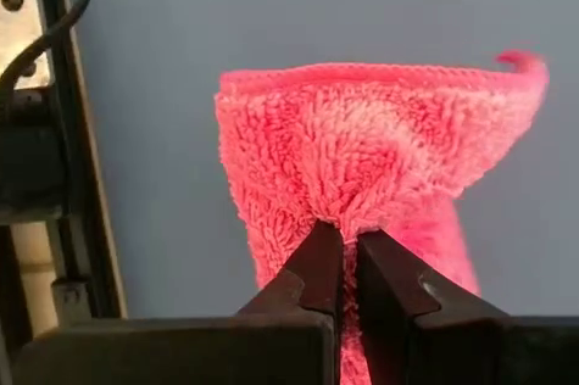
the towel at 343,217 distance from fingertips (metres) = 0.013
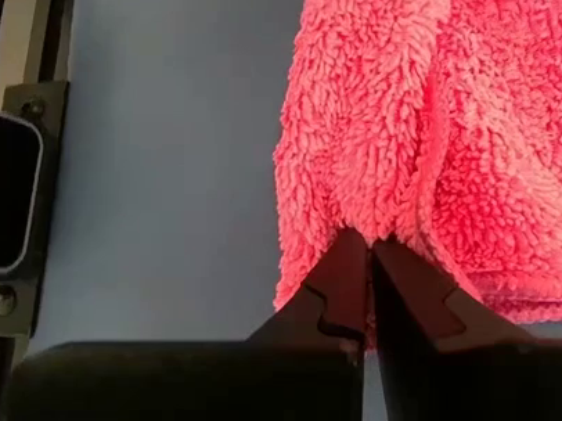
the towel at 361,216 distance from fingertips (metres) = 0.015
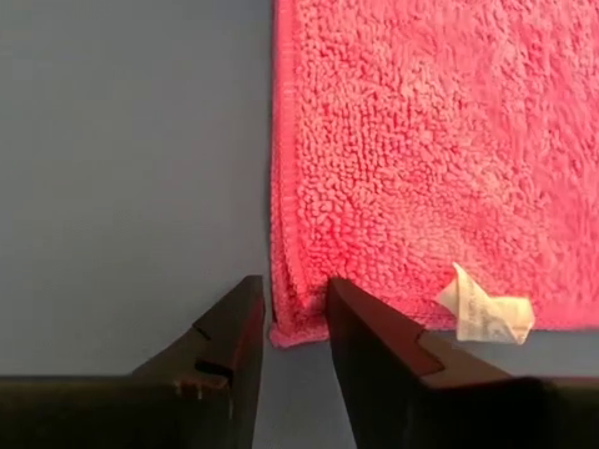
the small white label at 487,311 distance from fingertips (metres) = 0.056
